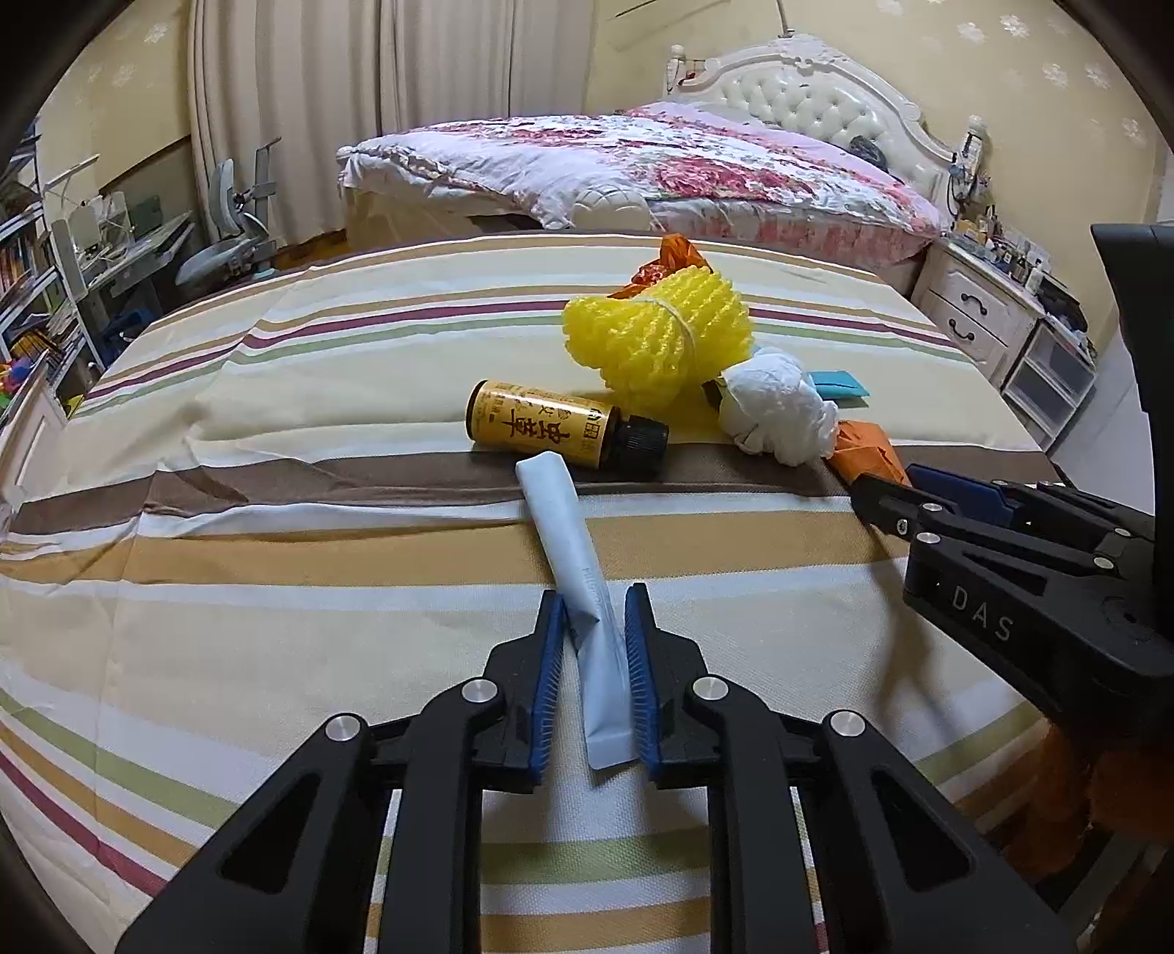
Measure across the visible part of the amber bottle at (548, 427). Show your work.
Physical size ≈ 7.2 cm
Endpoints: (466, 411), (666, 450)
Size in the image = √((666 − 466)² + (450 − 411)²) = 204 px
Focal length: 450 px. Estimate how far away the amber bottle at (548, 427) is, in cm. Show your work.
Depth = focal length × physical size ÷ size in the image = 450 × 7.2 ÷ 204 = 15.9 cm
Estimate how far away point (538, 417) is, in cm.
15.2
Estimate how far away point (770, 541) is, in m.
0.147
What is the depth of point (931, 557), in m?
0.086
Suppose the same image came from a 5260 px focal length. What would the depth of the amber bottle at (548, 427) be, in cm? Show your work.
Depth = focal length × physical size ÷ size in the image = 5260 × 7.2 ÷ 204 = 185.6 cm
